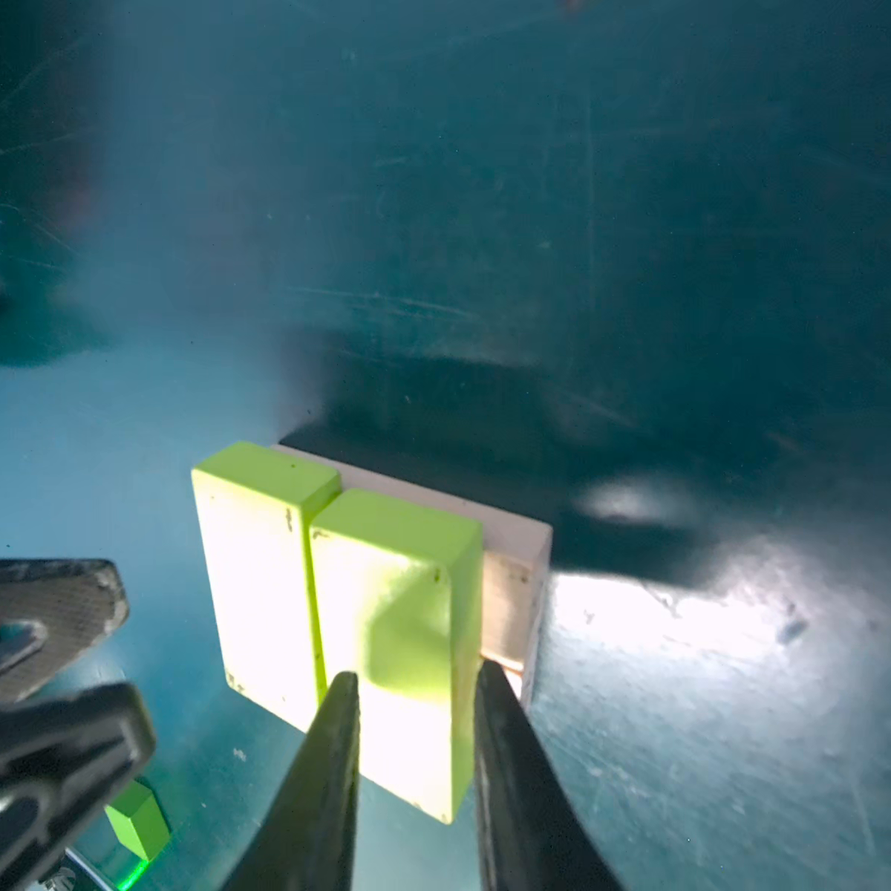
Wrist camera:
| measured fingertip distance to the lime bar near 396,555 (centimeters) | 3 |
